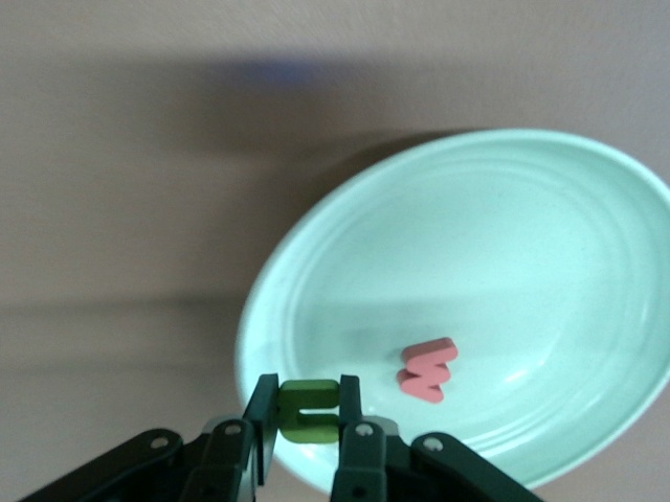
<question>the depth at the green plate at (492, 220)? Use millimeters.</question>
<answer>The camera is separated from the green plate at (492, 220) by 166 mm.</answer>
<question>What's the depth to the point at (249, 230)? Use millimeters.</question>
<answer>The depth of the point at (249, 230) is 166 mm.</answer>
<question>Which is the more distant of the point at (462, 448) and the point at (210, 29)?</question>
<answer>Of the point at (462, 448) and the point at (210, 29), the camera is farther from the point at (210, 29).</answer>
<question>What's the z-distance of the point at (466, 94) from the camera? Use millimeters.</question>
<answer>Measured from the camera, the point at (466, 94) is 151 mm away.</answer>
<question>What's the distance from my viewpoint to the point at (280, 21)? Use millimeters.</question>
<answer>The distance between the lens and the point at (280, 21) is 136 mm.</answer>
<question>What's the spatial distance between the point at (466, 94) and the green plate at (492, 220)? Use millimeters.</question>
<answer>The point at (466, 94) and the green plate at (492, 220) sit about 51 mm from each other.</answer>
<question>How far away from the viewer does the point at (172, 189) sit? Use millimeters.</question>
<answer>The camera depth at the point at (172, 189) is 157 mm.</answer>
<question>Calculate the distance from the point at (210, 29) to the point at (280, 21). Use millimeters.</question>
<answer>The estimated distance from the point at (280, 21) to the point at (210, 29) is 23 mm.</answer>
